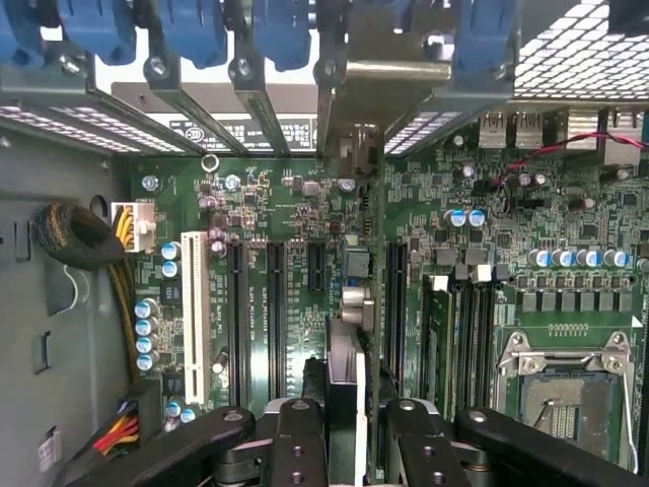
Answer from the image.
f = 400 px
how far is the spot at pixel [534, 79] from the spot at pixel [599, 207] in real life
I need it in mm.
104 millimeters.

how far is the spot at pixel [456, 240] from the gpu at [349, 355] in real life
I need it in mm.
109 millimeters.

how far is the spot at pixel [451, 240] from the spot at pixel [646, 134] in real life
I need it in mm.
111 millimeters.

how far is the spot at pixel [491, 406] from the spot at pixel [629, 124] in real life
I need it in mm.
154 millimeters.

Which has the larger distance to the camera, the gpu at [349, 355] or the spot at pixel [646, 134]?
The spot at pixel [646, 134].

